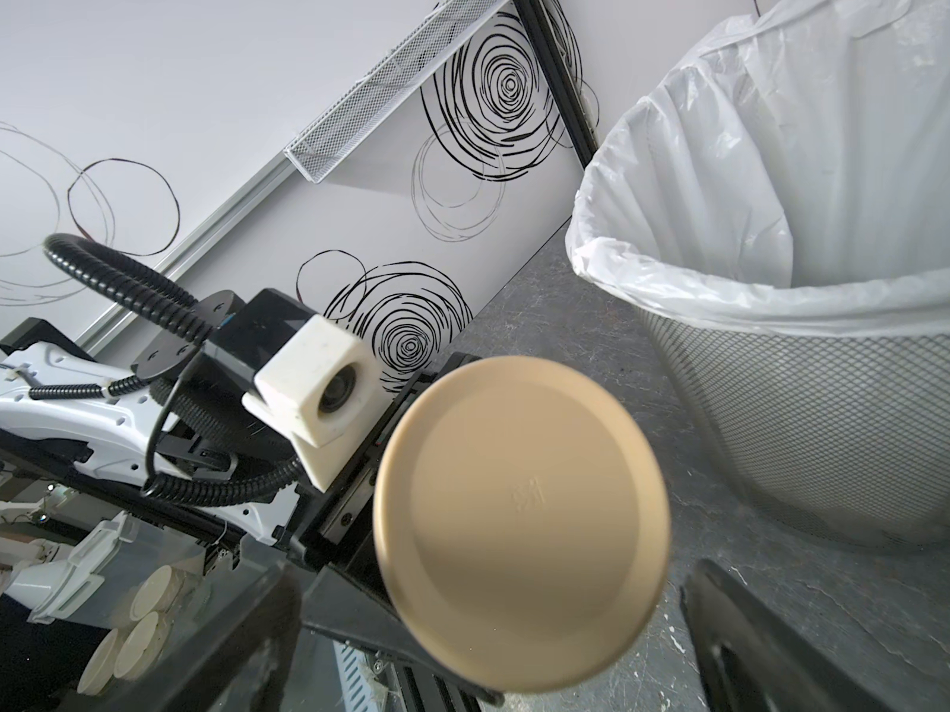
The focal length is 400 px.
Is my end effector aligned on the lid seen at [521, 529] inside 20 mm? Yes.
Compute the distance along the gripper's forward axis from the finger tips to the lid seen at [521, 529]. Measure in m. 0.009 m.
